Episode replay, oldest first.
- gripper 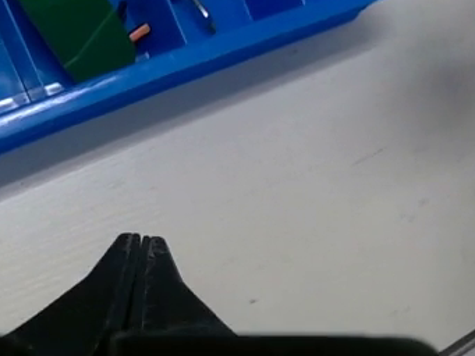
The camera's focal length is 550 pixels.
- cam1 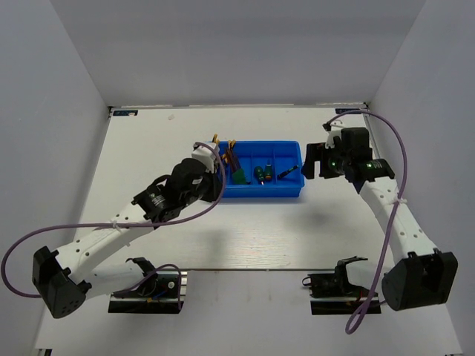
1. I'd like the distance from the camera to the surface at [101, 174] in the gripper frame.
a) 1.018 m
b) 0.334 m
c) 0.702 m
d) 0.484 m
b)
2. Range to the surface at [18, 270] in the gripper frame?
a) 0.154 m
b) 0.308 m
b)
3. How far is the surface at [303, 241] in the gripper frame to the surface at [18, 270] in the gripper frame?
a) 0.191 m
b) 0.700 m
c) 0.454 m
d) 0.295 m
a)
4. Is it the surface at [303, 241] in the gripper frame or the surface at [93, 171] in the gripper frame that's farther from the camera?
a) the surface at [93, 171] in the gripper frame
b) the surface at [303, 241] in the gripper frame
b)
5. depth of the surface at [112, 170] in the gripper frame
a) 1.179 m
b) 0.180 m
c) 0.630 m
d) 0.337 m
d)
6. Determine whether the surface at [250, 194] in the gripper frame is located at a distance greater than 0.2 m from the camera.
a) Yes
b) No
a)
